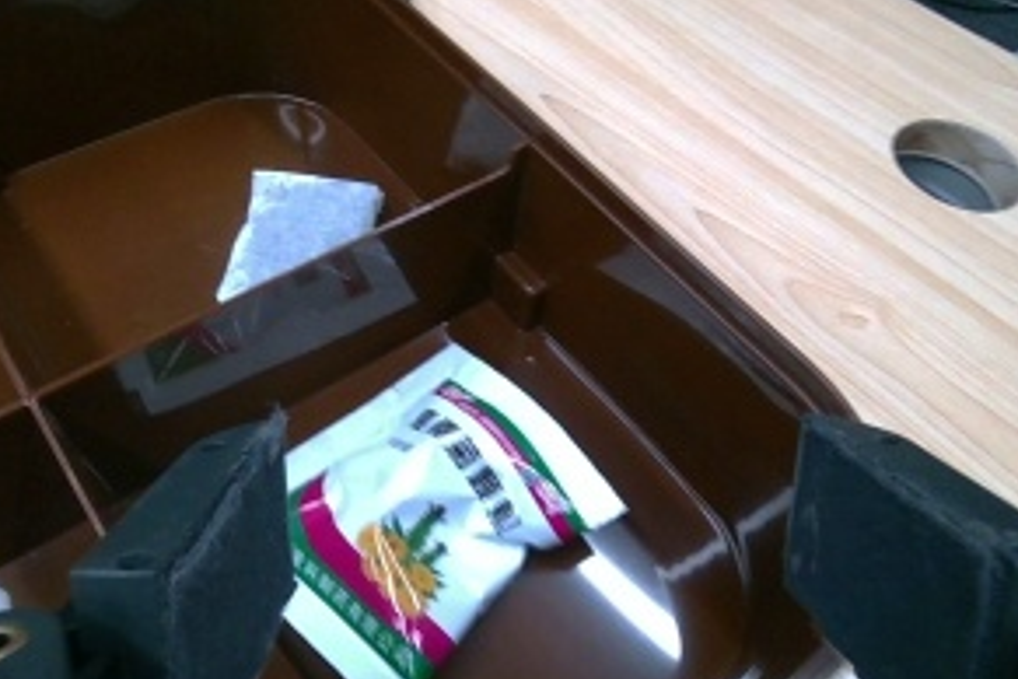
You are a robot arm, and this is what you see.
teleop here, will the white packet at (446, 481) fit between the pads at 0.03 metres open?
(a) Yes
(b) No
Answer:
b
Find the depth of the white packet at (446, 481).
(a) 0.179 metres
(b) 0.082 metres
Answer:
a
